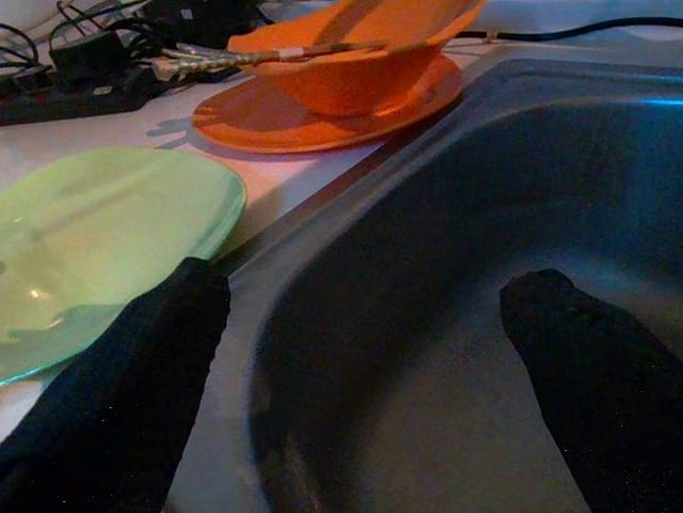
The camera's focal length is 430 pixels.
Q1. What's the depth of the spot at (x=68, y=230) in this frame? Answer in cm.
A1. 28.5 centimetres.

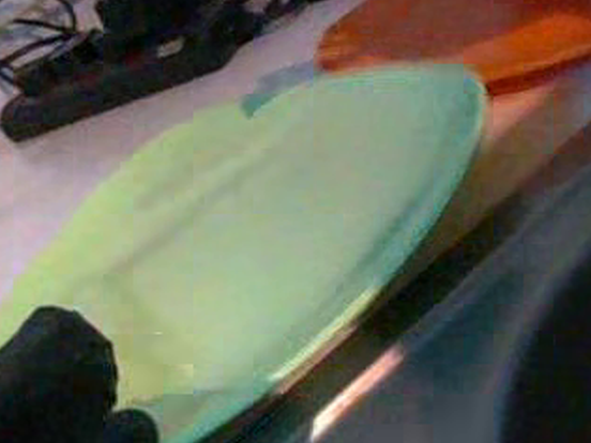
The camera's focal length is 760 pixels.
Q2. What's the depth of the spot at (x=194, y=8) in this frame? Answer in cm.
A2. 54.9 centimetres.

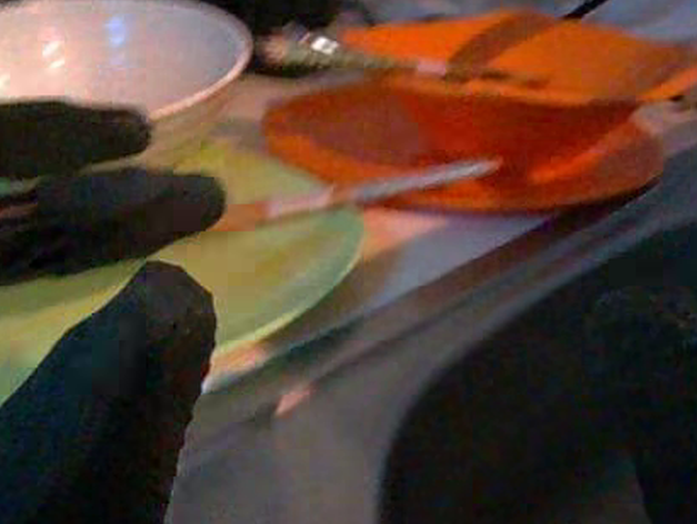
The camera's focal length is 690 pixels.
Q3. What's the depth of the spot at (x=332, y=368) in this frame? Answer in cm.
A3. 23.6 centimetres.

